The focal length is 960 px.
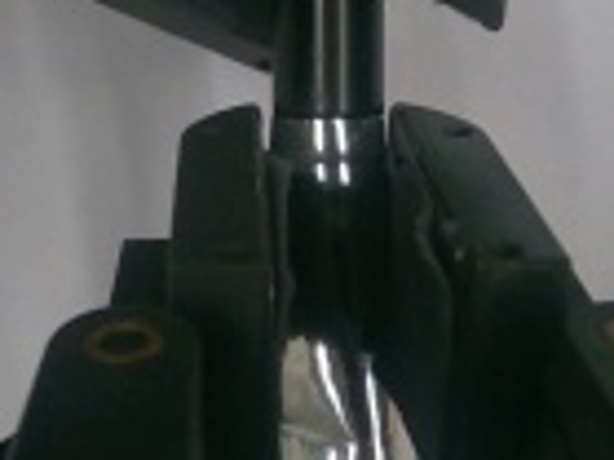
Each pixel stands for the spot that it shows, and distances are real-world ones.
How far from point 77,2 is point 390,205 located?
0.080 m

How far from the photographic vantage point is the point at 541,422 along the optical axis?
3.01 inches

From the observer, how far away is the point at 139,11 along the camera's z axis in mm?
91

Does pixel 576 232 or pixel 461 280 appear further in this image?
pixel 576 232

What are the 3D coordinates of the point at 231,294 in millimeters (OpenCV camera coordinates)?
(-6, 5, 72)

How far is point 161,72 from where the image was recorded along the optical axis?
0.151m

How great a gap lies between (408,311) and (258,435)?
0.018 meters

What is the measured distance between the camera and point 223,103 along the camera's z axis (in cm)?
15.3

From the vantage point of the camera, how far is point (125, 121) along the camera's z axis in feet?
0.498

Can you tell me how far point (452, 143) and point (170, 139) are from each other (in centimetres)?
7.4

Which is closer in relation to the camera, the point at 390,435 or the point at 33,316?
the point at 390,435

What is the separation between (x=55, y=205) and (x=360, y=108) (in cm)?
8.0

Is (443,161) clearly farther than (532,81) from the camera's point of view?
No

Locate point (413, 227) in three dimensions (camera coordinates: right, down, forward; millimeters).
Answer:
(9, 0, 84)

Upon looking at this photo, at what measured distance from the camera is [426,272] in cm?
8.0

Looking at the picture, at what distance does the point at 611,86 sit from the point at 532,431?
9.3 cm

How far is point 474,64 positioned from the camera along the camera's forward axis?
15.4 cm

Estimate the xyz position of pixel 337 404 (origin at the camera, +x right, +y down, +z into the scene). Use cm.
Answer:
(0.3, 1.6, 9.0)

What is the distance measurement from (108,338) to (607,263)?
0.112 meters

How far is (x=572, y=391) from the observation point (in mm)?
70

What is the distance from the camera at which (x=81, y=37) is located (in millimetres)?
149
